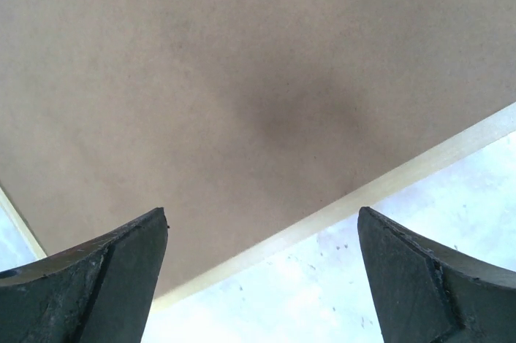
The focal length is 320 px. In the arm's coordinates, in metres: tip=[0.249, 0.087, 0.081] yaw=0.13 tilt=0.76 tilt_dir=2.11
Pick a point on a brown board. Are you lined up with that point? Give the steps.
Brown board: pixel (219, 107)
Where the gripper would land if lowered vertically: (300, 183)
Offset right in the picture ≈ -0.058 m
Offset up in the picture ≈ 0.050 m
Picture right, in the arm's axes = (cos(yaw), sin(yaw)) = (cos(0.13), sin(0.13)) = (0.992, 0.130)
Picture up, in the arm's axes = (-sin(yaw), cos(yaw)) = (-0.130, 0.992)
Move = offset right × picture right + offset up × picture up = -0.058 × (0.992, 0.130) + 0.050 × (-0.130, 0.992) = (-0.064, 0.042) m
Target = tip + move = (0.249, 0.087) + (-0.064, 0.042) = (0.185, 0.129) m
Distance to move = √((-0.064)² + 0.042²) = 0.077 m
Lined up (within 0.02 m)? 0.077 ≥ 0.02, so no
